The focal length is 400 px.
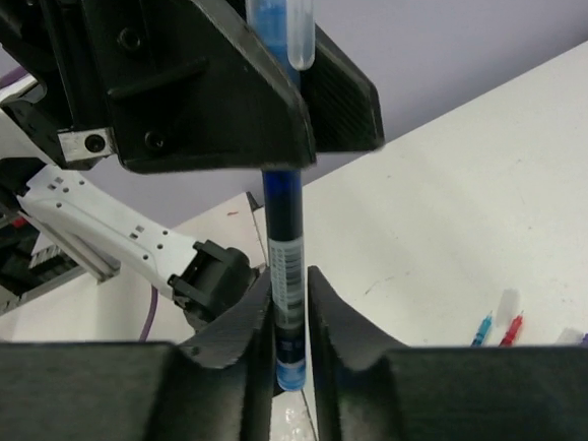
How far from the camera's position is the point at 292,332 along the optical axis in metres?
0.12

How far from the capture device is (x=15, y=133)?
0.988ft

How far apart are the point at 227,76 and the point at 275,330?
71 mm

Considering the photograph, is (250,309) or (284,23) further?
(250,309)

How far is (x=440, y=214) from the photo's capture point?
542 mm

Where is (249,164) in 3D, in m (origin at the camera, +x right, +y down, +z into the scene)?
(-0.009, -0.012, 0.085)

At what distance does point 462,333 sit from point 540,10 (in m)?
0.59

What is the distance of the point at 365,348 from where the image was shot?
0.256ft

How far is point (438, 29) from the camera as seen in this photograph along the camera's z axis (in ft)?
2.11

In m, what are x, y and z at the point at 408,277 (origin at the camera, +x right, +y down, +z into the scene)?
(0.142, 0.071, 0.493)

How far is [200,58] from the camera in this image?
87mm

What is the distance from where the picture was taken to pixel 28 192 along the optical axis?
16.48 inches

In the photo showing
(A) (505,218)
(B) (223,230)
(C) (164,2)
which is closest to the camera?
(C) (164,2)

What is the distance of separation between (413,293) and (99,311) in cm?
52.0

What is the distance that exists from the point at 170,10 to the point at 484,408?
9.9 cm

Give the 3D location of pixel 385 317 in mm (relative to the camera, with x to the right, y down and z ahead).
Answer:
(108, 114, 469)

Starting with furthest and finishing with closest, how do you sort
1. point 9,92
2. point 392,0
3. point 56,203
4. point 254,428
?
point 392,0
point 56,203
point 9,92
point 254,428

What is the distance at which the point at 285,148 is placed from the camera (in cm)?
7.4

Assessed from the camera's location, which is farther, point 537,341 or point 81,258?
point 81,258

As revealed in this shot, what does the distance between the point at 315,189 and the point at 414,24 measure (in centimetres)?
30.7

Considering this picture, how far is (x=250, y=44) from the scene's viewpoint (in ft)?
0.25

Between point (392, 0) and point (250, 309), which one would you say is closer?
point (250, 309)

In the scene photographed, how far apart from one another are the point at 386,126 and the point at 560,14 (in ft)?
1.15
